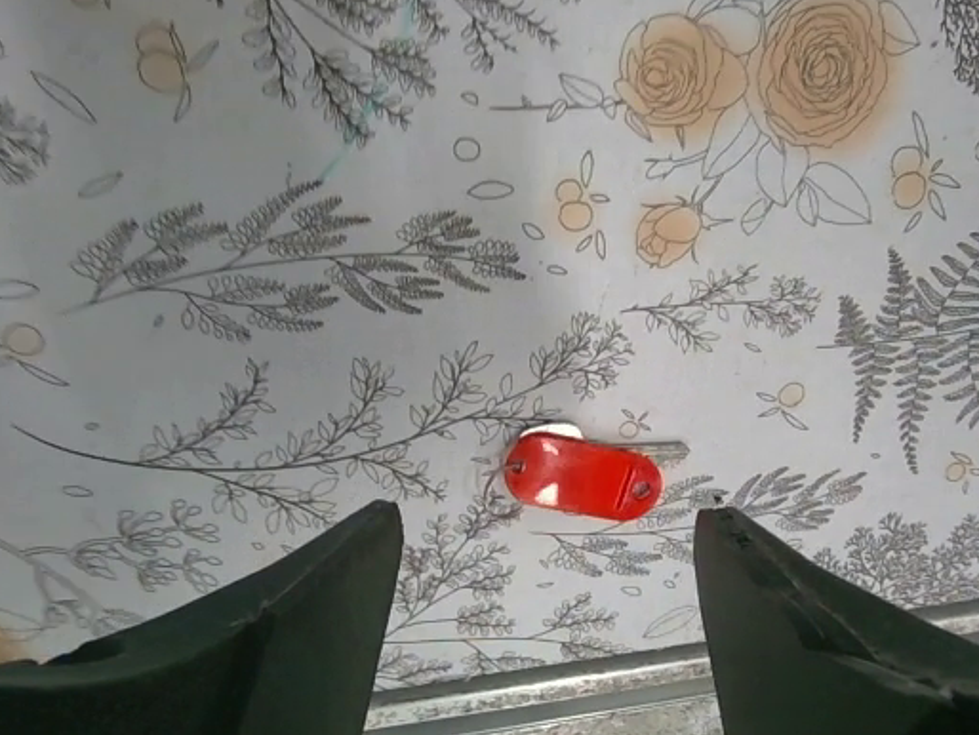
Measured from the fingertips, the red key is 0.07 m away.
